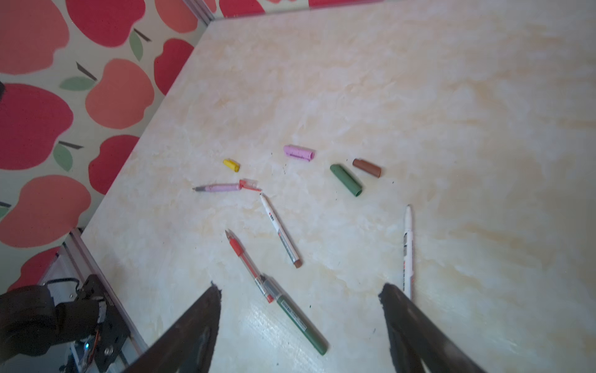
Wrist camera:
gap fingertips the white pen at (278, 227): 22.7 cm
the red pen at (241, 253) horizontal offset from tool tip: 9.3 cm left
end effector tip to the green pen at (303, 324) distance: 20.6 cm
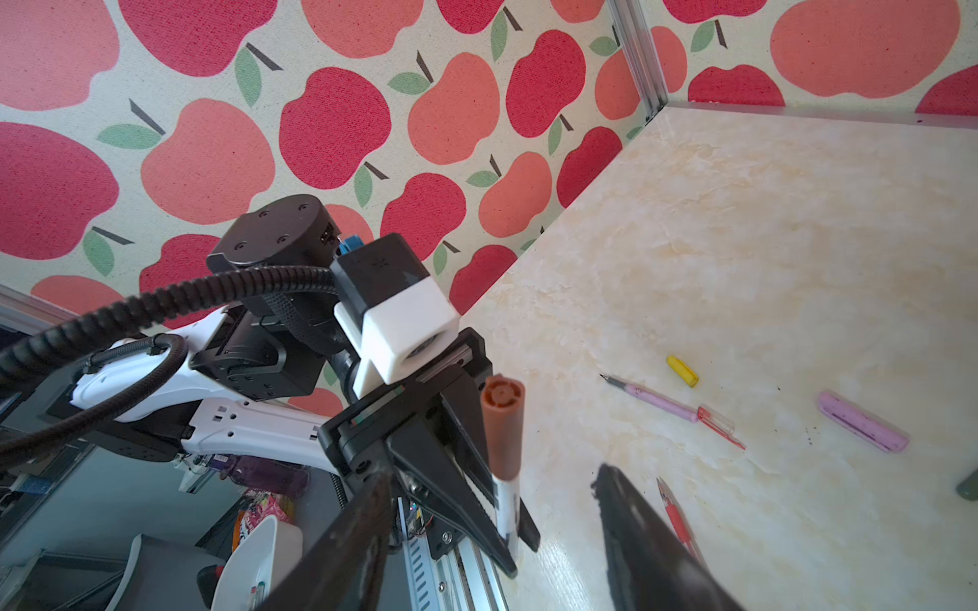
gap fingertips the pink pen at (640, 393): 37.6 cm
the brown cap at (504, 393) horizontal offset from tool tip: 0.4 cm right
